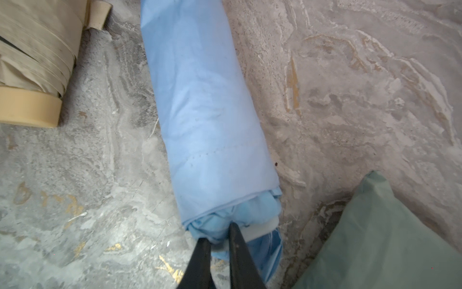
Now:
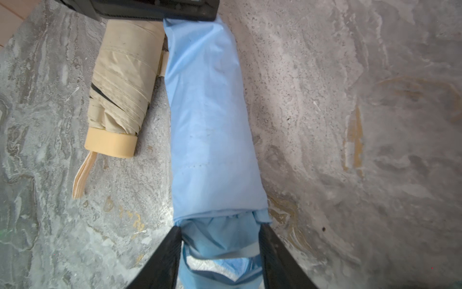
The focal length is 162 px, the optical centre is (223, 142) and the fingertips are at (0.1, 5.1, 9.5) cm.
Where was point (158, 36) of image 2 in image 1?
out of view
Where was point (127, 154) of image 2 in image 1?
[48, 120]
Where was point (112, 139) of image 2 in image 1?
[20, 96]
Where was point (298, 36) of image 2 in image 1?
out of view
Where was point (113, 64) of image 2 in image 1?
out of view
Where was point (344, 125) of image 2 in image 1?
[284, 74]
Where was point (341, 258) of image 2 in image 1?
[291, 185]
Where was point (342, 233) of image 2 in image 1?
[290, 164]
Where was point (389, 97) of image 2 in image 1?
[312, 50]
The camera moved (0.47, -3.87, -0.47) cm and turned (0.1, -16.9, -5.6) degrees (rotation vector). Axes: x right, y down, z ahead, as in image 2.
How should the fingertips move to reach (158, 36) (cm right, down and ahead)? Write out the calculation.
In image 1: out of view, so can't triangulate
Depth ≈ 17.6 cm
Right of the camera ≈ -7.0 cm
Down from the camera ≈ -10.8 cm
Offset = (right, down, depth) - fingertips = (-7.0, -10.8, 17.6) - (0.1, 5.1, 9.5) = (-7.1, -15.9, 8.1) cm
Would closing now pinch that exact spot? no
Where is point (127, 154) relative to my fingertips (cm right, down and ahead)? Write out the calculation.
In image 1: (48, 120)
Lens distortion: small
Corrected for the turn = (48, 120) rotated by (-0.1, 16.9, 5.6) degrees = (130, 114)
Disparity in y = 114 - 154 = -40 px
Pixels from centre = 114 - 142 = -28 px
Depth = (focal length * move down - pixels from centre * move ahead) / disparity = (162 * (-3.87) - (-28) * (-0.47)) / (-40) = (-626.94 - 13.16) / (-40) = -640.1 / (-40) = 16.0 cm
Right of the camera = (x - centre x) * depth / focal length = (127 - 223) * 16.0 / 162 = -9.5 cm
Down from the camera = (y - centre y) * depth / focal length = (154 - 142) * 16.0 / 162 = 1.2 cm
Offset = (right, down, depth) - fingertips = (-9.5, 1.2, 16.0) - (0.1, 5.1, 9.5) = (-9.6, -3.9, 6.5) cm
Would closing now pinch that exact spot? no
